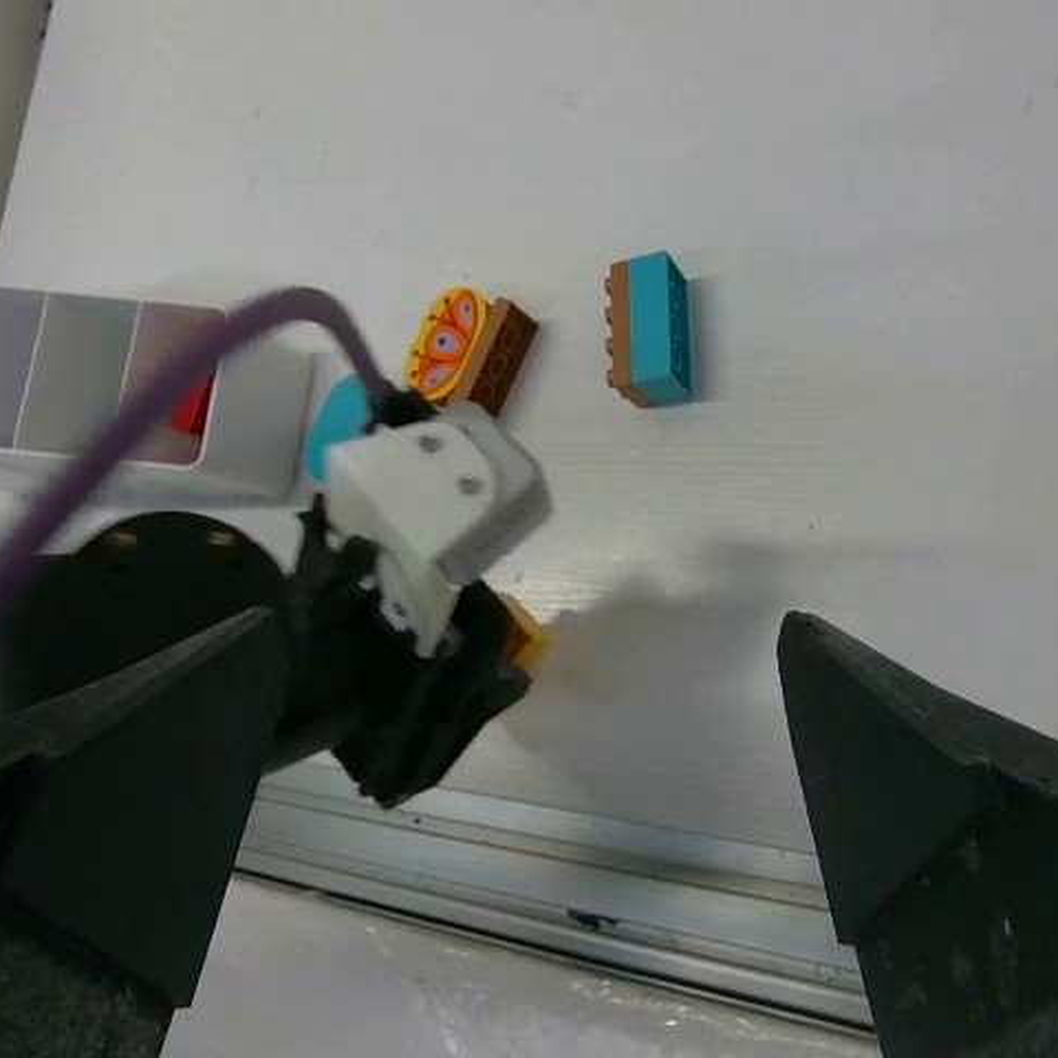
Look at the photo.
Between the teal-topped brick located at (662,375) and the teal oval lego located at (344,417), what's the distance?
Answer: roughly 18.1cm
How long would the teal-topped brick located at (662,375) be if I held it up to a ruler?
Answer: roughly 7.0cm
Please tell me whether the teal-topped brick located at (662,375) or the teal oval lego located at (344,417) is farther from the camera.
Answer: the teal oval lego
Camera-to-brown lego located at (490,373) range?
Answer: roughly 44.6cm
